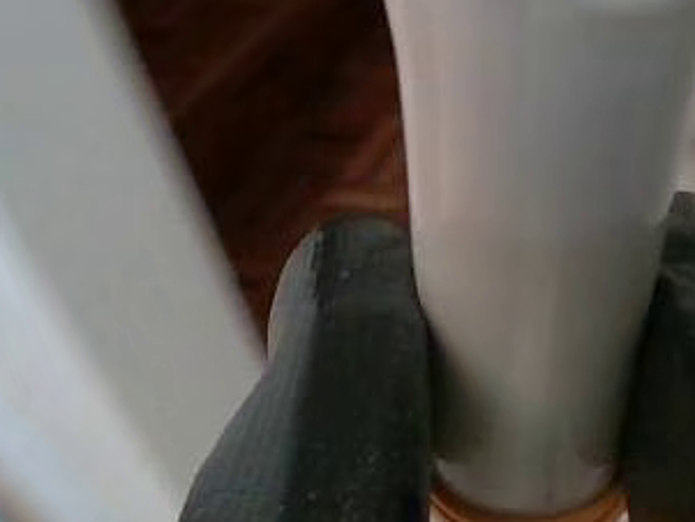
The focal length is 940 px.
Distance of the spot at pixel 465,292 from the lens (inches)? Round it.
About 3 in.

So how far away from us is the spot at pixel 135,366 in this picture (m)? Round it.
About 0.74 m.

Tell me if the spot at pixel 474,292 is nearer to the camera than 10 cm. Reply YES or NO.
YES.

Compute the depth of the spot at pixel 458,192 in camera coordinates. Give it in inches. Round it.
About 3 in.

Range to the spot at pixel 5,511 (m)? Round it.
About 1.03 m.

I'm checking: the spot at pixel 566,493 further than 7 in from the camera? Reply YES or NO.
NO.

